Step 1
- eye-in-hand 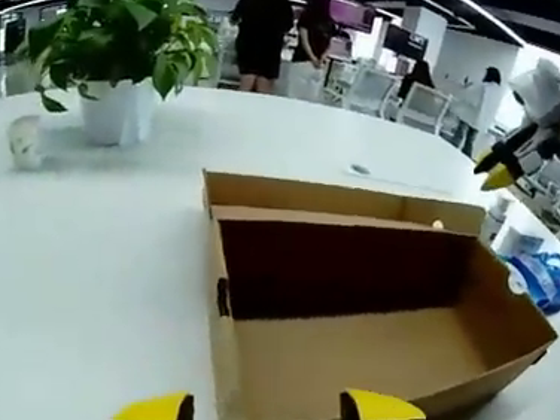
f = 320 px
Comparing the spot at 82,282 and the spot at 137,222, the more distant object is the spot at 137,222.
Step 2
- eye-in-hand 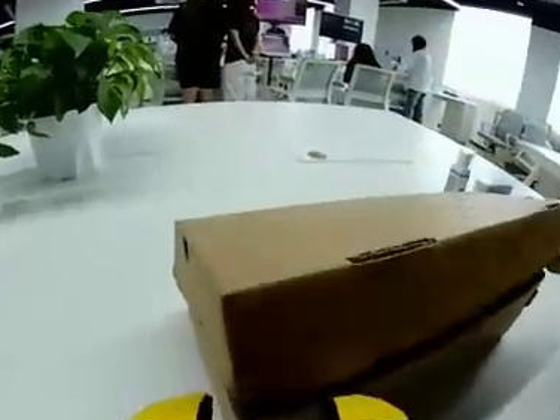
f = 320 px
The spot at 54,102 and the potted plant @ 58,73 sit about 4.5 cm from each other.
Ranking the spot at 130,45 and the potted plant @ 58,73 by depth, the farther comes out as the spot at 130,45.
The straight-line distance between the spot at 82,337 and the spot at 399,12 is 764.1 cm.
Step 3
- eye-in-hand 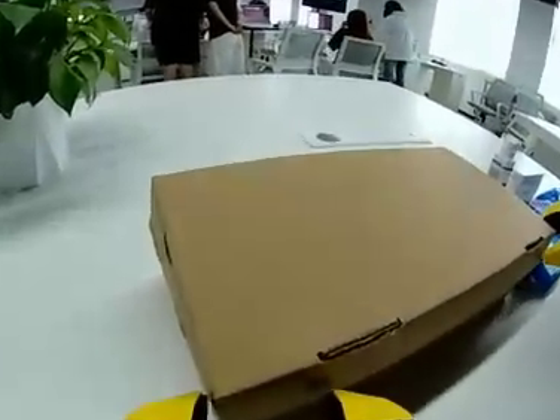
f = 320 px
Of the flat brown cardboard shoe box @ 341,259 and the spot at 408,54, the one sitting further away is the spot at 408,54.
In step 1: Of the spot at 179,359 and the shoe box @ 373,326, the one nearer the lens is the spot at 179,359.
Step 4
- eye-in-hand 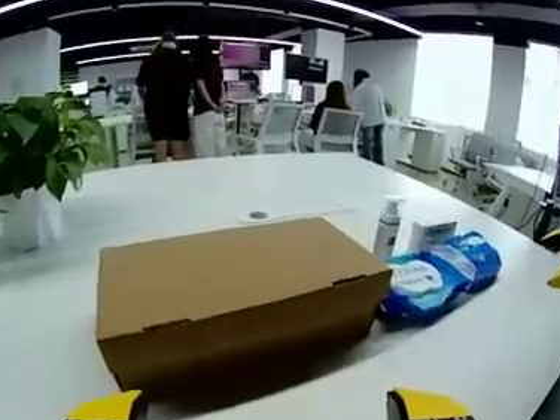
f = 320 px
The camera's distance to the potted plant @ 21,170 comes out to 39.1 cm.
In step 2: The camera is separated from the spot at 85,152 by 48.0 cm.
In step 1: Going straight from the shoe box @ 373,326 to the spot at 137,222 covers 28.7 cm.
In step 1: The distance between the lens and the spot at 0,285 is 22.0 cm.
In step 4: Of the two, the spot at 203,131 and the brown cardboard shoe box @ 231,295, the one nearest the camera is the brown cardboard shoe box @ 231,295.
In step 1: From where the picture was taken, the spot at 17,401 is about 14.0 cm away.
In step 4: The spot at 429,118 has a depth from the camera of 528.9 cm.
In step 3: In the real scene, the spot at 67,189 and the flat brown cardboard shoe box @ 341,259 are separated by 38.2 cm, point to point.
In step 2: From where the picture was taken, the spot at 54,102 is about 36.6 cm away.
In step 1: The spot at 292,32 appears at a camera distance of 260.4 cm.
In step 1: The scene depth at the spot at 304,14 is 239.2 cm.
